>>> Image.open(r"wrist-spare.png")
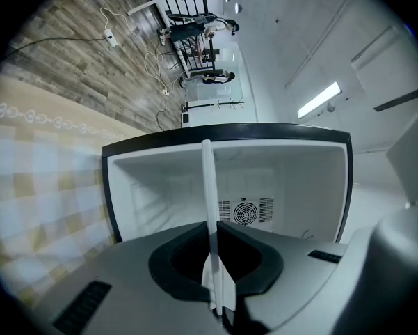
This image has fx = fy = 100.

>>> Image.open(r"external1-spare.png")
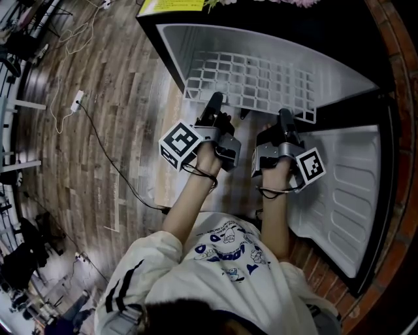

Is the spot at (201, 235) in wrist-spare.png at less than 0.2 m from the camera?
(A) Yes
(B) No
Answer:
(A)
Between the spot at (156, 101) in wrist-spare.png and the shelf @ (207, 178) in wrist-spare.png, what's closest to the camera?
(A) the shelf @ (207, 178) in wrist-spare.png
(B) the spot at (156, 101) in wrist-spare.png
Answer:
(A)
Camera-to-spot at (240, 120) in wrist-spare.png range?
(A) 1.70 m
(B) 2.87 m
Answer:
(B)
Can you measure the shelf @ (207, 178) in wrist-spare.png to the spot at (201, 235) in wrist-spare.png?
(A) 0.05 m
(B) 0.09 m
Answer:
(A)
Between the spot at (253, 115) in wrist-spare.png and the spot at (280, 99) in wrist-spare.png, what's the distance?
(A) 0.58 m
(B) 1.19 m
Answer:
(B)
